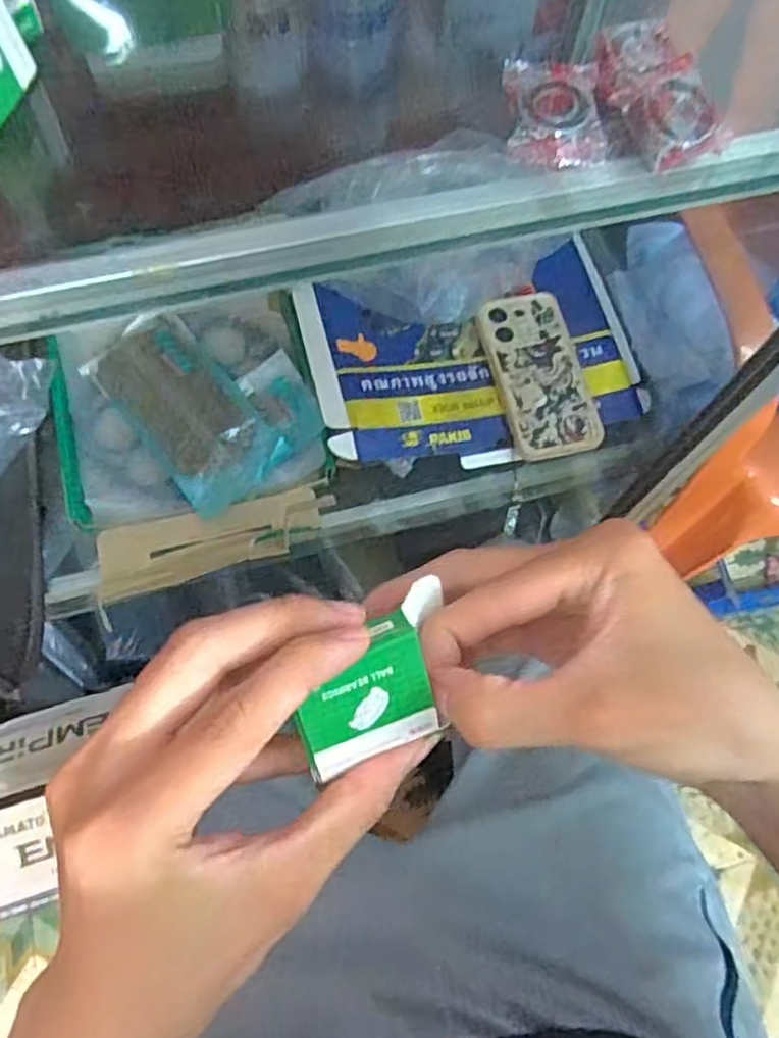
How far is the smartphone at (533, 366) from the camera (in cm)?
66.1
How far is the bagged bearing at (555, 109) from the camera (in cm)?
32.6
